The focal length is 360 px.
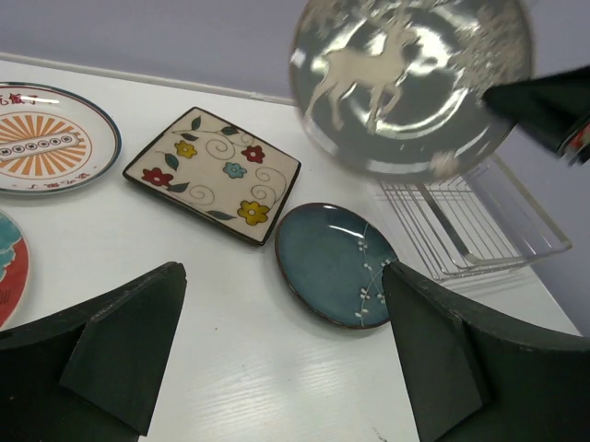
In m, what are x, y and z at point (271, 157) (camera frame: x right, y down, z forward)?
(-0.045, -0.118, 0.614)

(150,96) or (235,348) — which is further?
(150,96)

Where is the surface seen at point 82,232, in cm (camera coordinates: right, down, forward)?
(-25.1, 0.7, 41.7)

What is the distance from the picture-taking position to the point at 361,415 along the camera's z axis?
0.418 meters

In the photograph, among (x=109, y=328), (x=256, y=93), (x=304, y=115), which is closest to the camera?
(x=109, y=328)

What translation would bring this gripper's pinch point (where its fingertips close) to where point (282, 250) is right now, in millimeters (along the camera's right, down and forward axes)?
(-15, 17, 345)

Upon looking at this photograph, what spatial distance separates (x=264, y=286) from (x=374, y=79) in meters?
0.283

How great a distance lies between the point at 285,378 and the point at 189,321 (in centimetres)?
12.6

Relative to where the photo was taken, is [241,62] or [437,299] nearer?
[437,299]

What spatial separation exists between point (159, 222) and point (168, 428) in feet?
0.794

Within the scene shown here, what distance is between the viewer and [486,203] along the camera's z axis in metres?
0.857

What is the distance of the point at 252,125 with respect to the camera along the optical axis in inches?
26.40

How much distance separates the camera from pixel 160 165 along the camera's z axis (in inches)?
20.01

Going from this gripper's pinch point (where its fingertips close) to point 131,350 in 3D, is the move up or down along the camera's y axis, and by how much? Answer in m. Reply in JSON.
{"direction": "down", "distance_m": 0.020}

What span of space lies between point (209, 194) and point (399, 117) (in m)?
0.297

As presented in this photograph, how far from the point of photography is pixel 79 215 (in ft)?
1.403

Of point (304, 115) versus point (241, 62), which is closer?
point (304, 115)

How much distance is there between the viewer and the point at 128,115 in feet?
1.844

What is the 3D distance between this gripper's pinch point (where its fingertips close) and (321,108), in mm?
198

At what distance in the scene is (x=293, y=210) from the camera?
0.545 m

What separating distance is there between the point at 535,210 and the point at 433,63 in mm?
562

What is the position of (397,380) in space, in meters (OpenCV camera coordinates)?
(0.130, 0.201, 0.466)

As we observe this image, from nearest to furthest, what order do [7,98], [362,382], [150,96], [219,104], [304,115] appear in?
[304,115] → [362,382] → [7,98] → [150,96] → [219,104]

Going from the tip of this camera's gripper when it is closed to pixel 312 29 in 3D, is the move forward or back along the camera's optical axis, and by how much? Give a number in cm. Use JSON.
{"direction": "forward", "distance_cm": 14.8}

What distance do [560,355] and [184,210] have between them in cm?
48.4

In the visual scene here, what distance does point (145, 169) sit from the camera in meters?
0.489

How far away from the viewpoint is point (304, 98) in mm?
303
